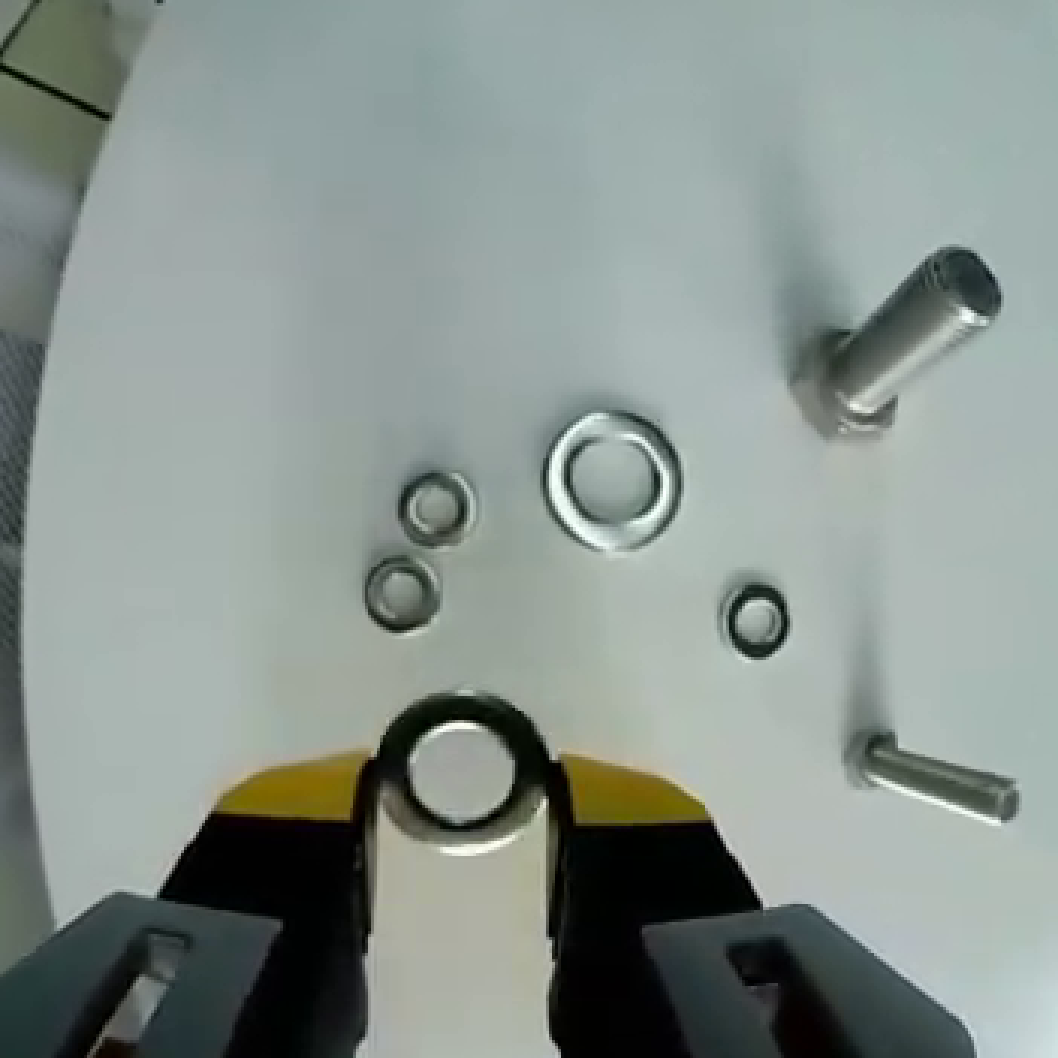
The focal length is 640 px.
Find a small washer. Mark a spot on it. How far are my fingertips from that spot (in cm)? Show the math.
Where the fingertips would meet: pixel (457, 777), depth ≈ 12.5 cm
Small washer: pixel (426, 529), depth ≈ 16.3 cm
Ahead = object depth − fingertip depth = 16.3 − 12.5 = 3.8 cm
Right of the fingertips ≈ -0.7 cm
Down from the fingertips ≈ -5.1 cm
Distance = √(ahead² + right² + down²) = √(3.8² + (-0.7)² + (-5.1)²) = 6.4 cm
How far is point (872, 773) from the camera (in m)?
0.127
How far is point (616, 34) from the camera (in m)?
0.195
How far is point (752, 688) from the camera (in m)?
0.145
